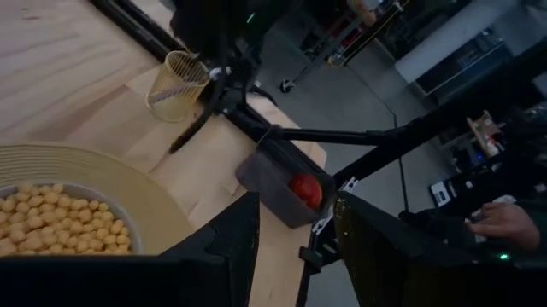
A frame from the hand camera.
1. If the end effector travels 20 cm straight along where it's pointed, does it stop short of the cereal ball at (23, 207)? Reply YES or NO.
NO.
2. Tell me the sideways distance I'd have to cover to line up with the cereal ball at (23, 207). Measure in cm.
Left by 25.2 cm.
